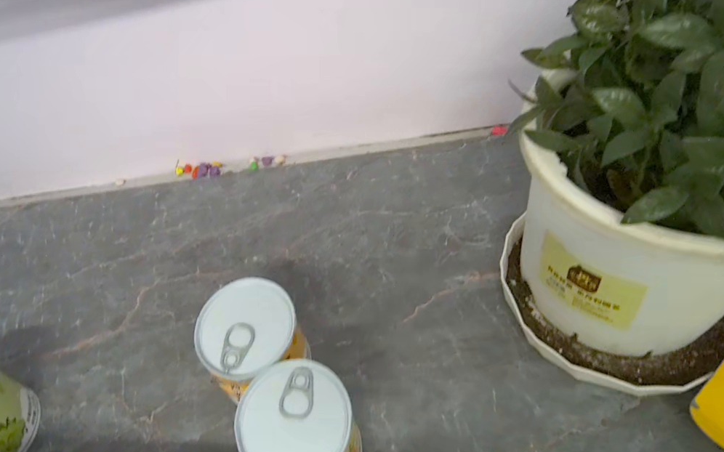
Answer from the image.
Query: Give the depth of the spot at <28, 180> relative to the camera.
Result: 53.0 centimetres
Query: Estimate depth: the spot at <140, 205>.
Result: 50.7 centimetres
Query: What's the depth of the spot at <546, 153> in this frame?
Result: 28.8 centimetres
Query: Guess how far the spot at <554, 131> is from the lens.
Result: 28.1 centimetres
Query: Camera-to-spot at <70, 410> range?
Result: 37.2 centimetres
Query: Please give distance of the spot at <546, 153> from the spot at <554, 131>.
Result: 1.2 centimetres
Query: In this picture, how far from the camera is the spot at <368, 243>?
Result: 44.6 centimetres
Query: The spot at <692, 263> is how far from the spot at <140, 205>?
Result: 47.0 centimetres
